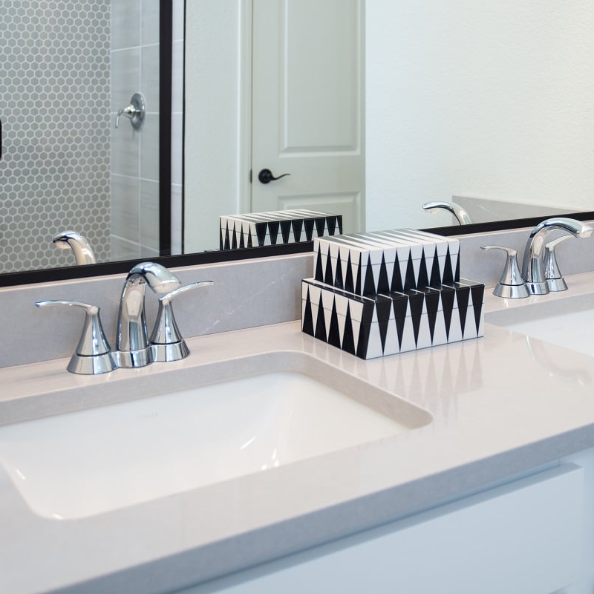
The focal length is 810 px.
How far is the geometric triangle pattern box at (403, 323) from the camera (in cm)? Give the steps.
Edge pixels: (301, 317), (483, 322)
Actual span ≈ 27.4 cm
Span in pixels = sqrt((483 - 301)^2 + (322 - 317)^2) = 182 px
Depth = focal length * actual span / span in pixels = 810 * 27.4 / 182 = 121.9 cm
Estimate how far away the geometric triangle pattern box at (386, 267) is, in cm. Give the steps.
Edge pixels: (314, 269), (459, 256)
Actual span ≈ 22.5 cm
Span in pixels = sqrt((459 - 314)^2 + (269 - 256)^2) = 146 px
Depth = focal length * actual span / span in pixels = 810 * 22.5 / 146 = 124.8 cm
